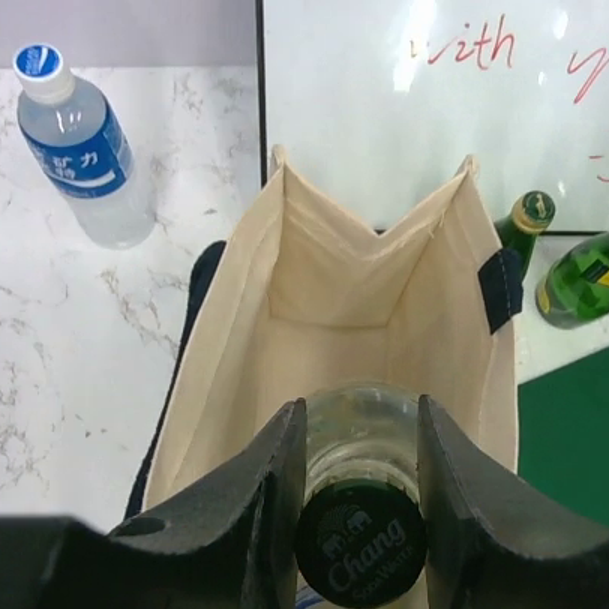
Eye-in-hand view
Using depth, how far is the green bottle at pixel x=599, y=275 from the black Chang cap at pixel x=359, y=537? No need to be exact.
Around 44 centimeters.
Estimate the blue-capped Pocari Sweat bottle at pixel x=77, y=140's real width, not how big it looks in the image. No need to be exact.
Around 6 centimeters.
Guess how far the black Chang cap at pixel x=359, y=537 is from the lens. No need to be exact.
Around 11 centimeters.
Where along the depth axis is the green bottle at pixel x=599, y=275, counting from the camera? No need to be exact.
Around 49 centimeters.
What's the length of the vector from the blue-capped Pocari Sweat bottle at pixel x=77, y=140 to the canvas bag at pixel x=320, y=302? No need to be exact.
Around 20 centimeters.
